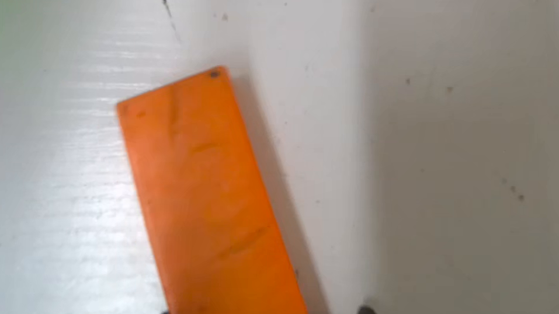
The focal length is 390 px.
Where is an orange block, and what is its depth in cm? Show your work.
Pixel: (221, 242)
Opposite edges: (168, 306), (292, 266)
Apparent size = √((292 - 168)² + (306 - 266)²) = 130 px
Real size ≈ 2.7 cm
Depth = focal length × real size / apparent size = 390 × 2.7 / 130 = 8.1 cm
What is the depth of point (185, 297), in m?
0.083
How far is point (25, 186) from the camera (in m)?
0.101
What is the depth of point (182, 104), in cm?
9.0
